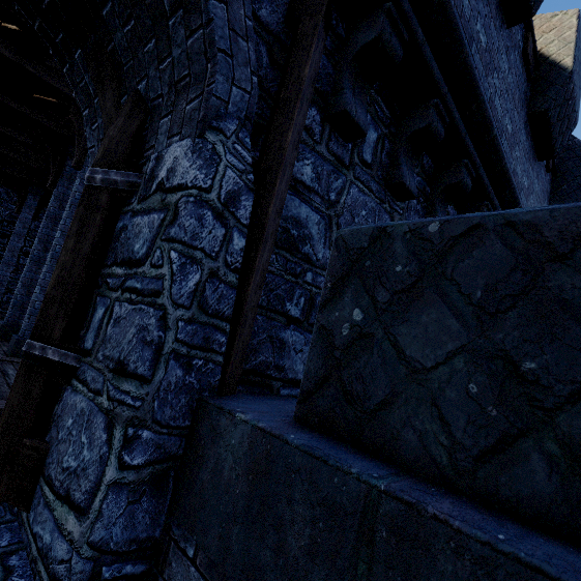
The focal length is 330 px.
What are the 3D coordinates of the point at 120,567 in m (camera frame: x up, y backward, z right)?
(-1.17, -1.35, -0.72)

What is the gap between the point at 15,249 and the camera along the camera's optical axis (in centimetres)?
1284

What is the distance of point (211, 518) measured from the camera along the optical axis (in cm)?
131

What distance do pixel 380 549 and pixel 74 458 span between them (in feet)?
4.83

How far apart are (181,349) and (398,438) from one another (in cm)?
99

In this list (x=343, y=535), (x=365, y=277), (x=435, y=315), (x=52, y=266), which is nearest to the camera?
(x=343, y=535)

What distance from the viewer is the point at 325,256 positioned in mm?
2619

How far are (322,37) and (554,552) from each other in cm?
273

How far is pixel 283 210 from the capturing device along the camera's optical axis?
2.25 metres

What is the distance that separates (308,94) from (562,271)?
1.78 metres

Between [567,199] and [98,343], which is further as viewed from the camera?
[567,199]

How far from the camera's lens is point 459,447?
1083 mm

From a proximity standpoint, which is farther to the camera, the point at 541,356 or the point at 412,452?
the point at 412,452

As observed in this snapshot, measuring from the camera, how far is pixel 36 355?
6.38 feet

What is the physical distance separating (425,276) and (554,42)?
22.6 ft

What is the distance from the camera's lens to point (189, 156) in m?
1.72

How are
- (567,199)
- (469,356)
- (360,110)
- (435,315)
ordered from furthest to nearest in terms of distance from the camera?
(567,199), (360,110), (435,315), (469,356)

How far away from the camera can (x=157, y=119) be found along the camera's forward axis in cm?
213

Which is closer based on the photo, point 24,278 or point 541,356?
point 541,356

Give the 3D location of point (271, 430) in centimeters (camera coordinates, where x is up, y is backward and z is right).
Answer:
(-54, -126, -7)

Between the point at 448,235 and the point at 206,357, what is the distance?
1.21 meters

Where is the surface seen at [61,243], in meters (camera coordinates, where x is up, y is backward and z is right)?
(0.98, -6.85, -4.83)

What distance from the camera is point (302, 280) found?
2.43 m
